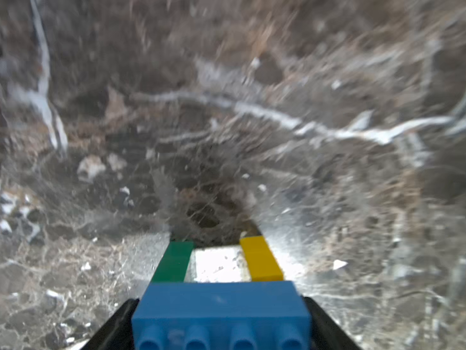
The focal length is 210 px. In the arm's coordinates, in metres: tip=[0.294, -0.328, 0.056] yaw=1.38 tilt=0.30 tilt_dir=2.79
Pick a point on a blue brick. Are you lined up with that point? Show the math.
Blue brick: at (221, 317)
Spot straight below the gripper: (212, 258)
Error right in the picture ≈ 0.001 m
Error up in the picture ≈ 0.011 m (as if seen from straight overhead; perspective puts the point's pixel below the landing spot)
Picture right, in the arm's axes = (cos(yaw), sin(yaw)) = (cos(1.38), sin(1.38)) = (0.190, 0.982)
Picture up, in the arm's axes = (-sin(yaw), cos(yaw)) = (-0.982, 0.190)
Move = error right · picture right + error up · picture up = 0.001 · (0.190, 0.982) + 0.011 · (-0.982, 0.190) = (-0.011, 0.003) m
New position = tip + move = (0.294, -0.328) + (-0.011, 0.003) = (0.283, -0.325) m
Length of the move = √((-0.011)² + 0.003²) = 0.011 m
Lined up (within 0.02 m)? 0.011 < 0.02, so yes
